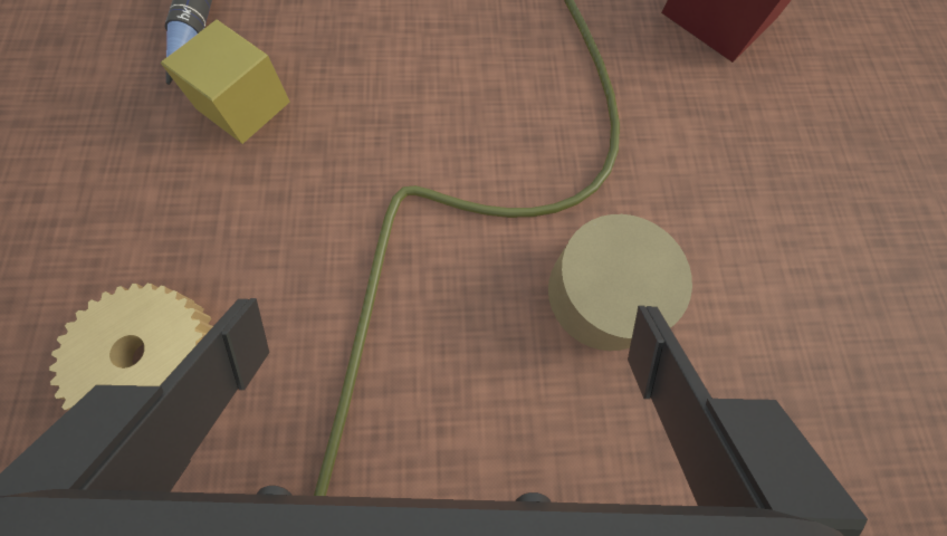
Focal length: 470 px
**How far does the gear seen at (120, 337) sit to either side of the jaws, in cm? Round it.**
14 cm left

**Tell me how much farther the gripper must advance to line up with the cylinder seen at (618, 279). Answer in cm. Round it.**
6 cm

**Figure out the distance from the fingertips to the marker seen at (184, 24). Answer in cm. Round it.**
24 cm

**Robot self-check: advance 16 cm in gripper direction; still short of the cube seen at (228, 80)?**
nope

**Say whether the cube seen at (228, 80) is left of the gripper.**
yep

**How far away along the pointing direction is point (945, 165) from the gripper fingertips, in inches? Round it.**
6 in

